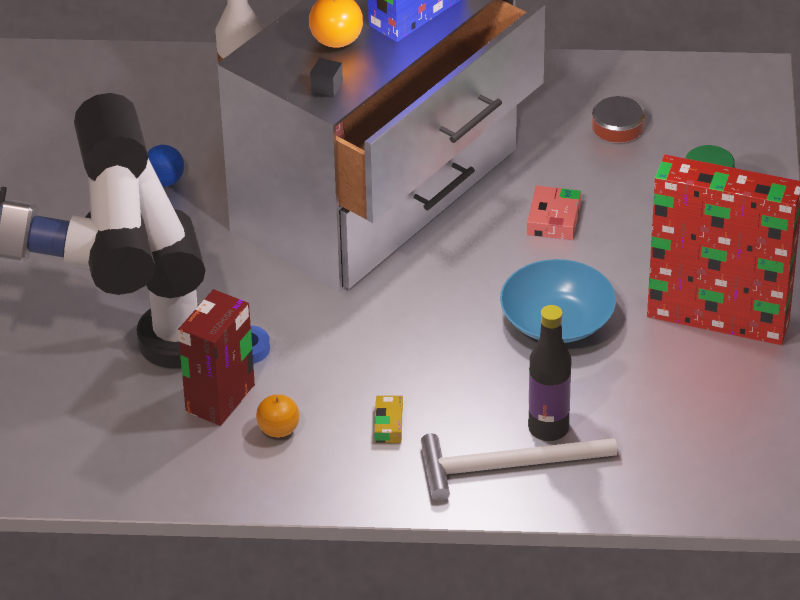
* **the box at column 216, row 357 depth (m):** 4.3
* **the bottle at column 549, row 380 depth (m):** 4.3
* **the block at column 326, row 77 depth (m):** 4.4
